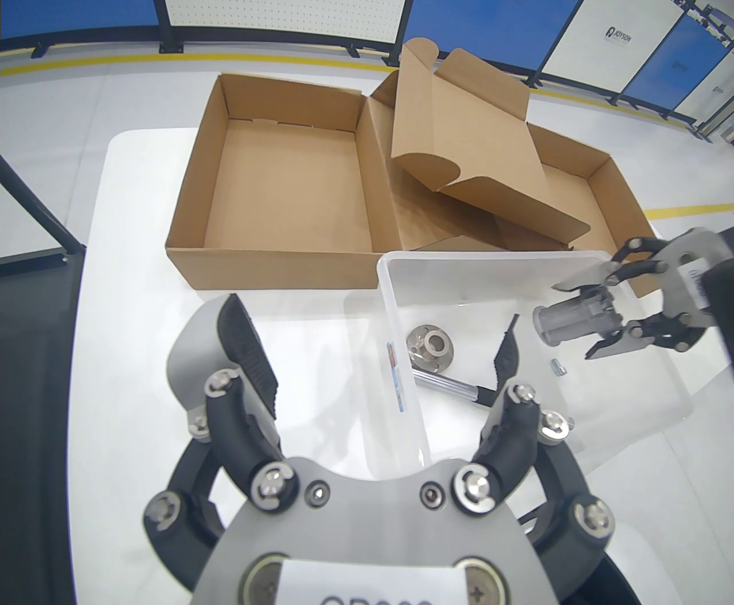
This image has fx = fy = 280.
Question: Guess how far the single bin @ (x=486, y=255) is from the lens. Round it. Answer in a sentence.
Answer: From the lens, the single bin @ (x=486, y=255) is about 11 inches away.

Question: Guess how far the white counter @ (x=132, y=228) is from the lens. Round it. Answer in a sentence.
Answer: From the lens, the white counter @ (x=132, y=228) is about 13 inches away.

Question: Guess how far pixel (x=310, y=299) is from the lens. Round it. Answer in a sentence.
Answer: From the lens, pixel (x=310, y=299) is about 13 inches away.

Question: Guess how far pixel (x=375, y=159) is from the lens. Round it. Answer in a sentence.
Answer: From the lens, pixel (x=375, y=159) is about 15 inches away.

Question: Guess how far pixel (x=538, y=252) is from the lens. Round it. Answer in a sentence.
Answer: From the lens, pixel (x=538, y=252) is about 12 inches away.

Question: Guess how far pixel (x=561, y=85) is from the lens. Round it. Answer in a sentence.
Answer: From the lens, pixel (x=561, y=85) is about 89 inches away.

